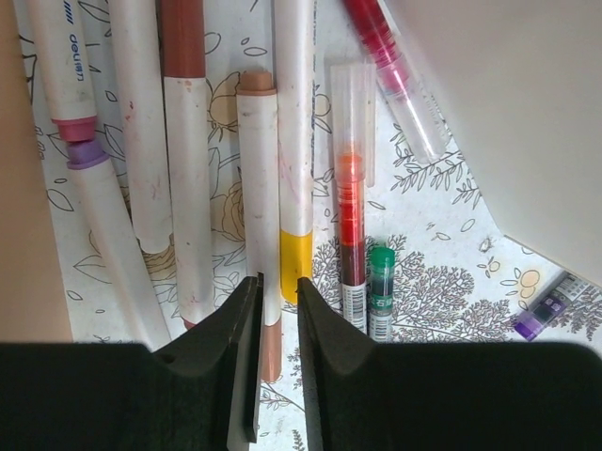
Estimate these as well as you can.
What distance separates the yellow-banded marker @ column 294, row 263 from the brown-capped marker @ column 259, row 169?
3.8 centimeters.

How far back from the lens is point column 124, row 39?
11.2 centimeters.

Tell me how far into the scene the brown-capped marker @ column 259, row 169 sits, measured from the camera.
13.7 centimeters.

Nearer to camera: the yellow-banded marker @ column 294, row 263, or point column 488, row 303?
The yellow-banded marker @ column 294, row 263.

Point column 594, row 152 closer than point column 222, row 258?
Yes.

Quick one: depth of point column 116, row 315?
15.2 centimeters.

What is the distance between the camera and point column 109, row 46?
11.9 centimeters.

